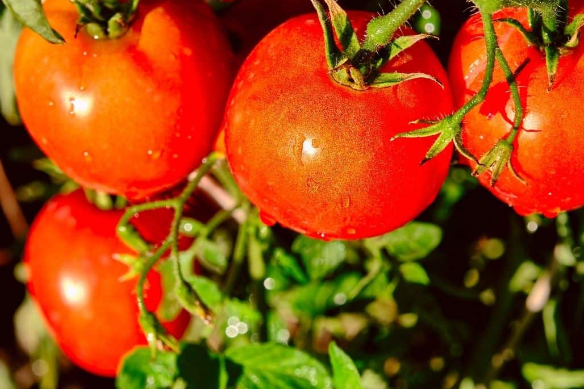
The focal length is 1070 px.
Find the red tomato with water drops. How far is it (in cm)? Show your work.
Location: (126, 91)
Opposite edges: (34, 139), (222, 37)
Apparent size = sqrt((222 - 34)^2 + (139 - 37)^2) = 214 px
Real size ≈ 6.7 cm
Distance = focal length * real size / apparent size = 1070 * 6.7 / 214 = 33.5 cm
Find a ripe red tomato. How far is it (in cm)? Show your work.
Location: (331, 136)
Opposite edges: (235, 85), (436, 193)
Apparent size = sqrt((436 - 235)^2 + (193 - 85)^2) = 228 px
Real size ≈ 6.5 cm
Distance = focal length * real size / apparent size = 1070 * 6.5 / 228 = 30.5 cm
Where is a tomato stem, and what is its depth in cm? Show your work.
Location: (157, 255)
Opposite edges: (153, 347), (208, 155)
Apparent size = sqrt((208 - 153)^2 + (347 - 155)^2) = 200 px
Real size ≈ 6.6 cm
Distance = focal length * real size / apparent size = 1070 * 6.6 / 200 = 35.3 cm
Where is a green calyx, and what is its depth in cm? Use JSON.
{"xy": [351, 51], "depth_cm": 29.9}
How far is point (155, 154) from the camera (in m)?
0.34
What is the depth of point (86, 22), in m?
0.33
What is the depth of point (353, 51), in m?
0.30
